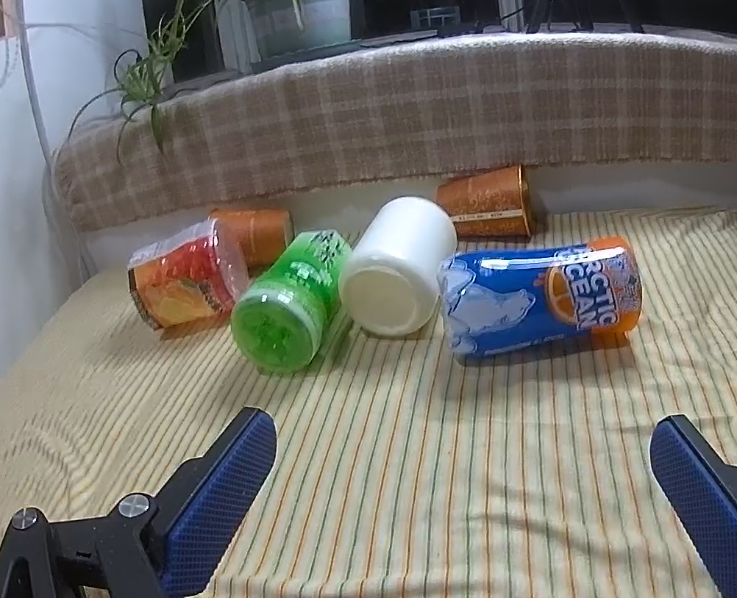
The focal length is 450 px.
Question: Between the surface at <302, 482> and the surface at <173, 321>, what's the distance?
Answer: approx. 22.5 cm

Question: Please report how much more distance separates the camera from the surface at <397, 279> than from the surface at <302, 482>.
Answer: approx. 6.0 cm

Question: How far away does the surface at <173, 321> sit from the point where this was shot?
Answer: approx. 39.4 cm

